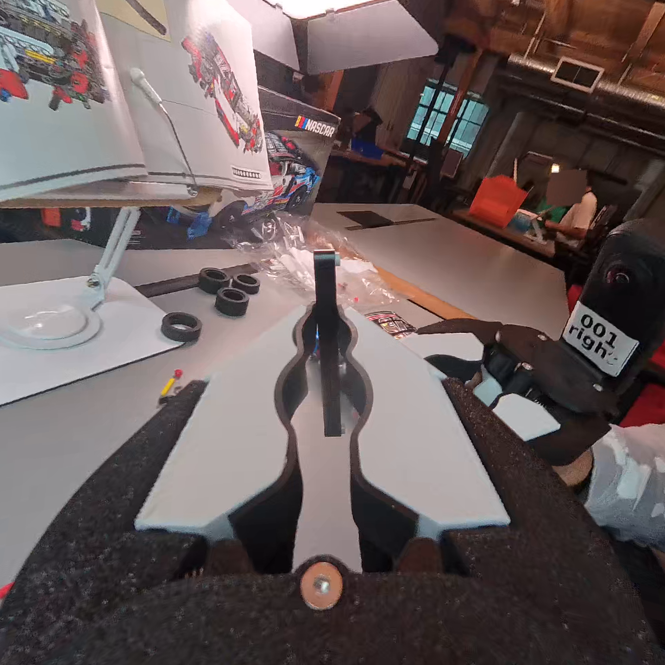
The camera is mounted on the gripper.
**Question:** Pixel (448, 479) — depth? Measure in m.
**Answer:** Maybe 0.07 m.

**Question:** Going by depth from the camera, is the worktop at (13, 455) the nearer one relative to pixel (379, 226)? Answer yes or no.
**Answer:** Yes.

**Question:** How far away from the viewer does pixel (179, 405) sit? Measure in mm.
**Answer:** That's 87 mm.

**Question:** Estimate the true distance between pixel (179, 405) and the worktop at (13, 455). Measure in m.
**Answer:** Just about 0.26 m.

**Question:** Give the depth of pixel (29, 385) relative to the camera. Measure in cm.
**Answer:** It's 31 cm away.

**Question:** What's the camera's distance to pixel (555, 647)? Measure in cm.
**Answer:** Around 4 cm.

